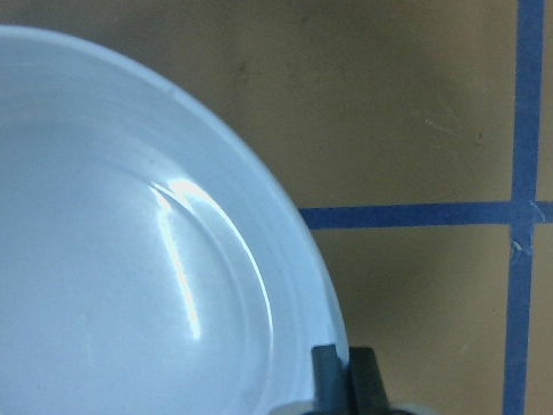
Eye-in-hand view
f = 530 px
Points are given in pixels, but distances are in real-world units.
The vector from the spot at pixel (x=464, y=274) to the spot at pixel (x=479, y=198) has a length of three centimetres.
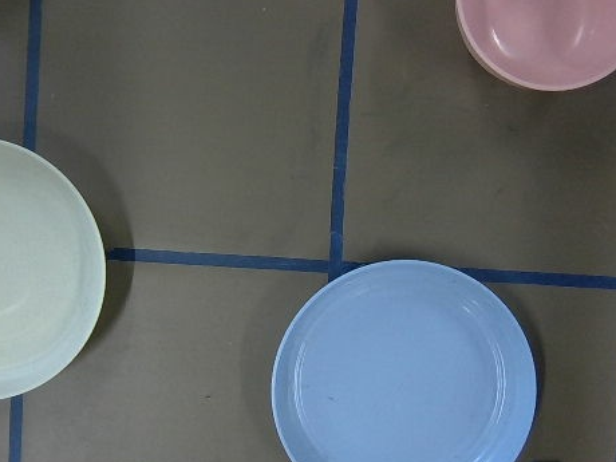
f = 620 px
The vector from the spot at pixel (x=492, y=299) to the spot at pixel (x=169, y=32) has a length of thirty-two centimetres.
